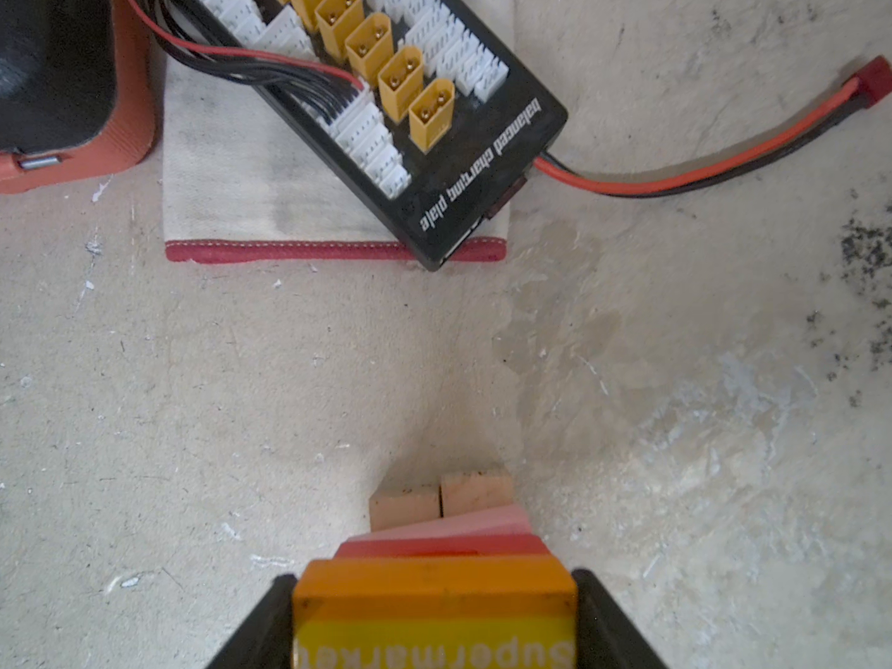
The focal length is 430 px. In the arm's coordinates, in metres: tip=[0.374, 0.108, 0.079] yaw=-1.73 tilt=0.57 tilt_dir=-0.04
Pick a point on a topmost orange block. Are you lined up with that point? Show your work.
Topmost orange block: at (433, 663)
Where the gripper would land: (423, 601)
Offset right in the picture ~ 0.004 m
Offset up in the picture ~ -0.003 m
Picture right, in the arm's axes = (cos(yaw), sin(yaw)) = (cos(-1.73), sin(-1.73)) = (-0.159, -0.987)
Picture up, in the arm's axes = (-sin(yaw), cos(yaw)) = (0.987, -0.159)
Move = offset right * picture right + offset up * picture up = 0.004 * (-0.159, -0.987) + (-0.003) * (0.987, -0.159) = (-0.004, -0.003) m
Target = tip + move = (0.374, 0.108) + (-0.004, -0.003) = (0.370, 0.105) m
Distance to move = sqrt((-0.004)**2 + (-0.003)**2) = 0.005 m
Lined up (within 0.02 m)? 0.005 < 0.02, so yes
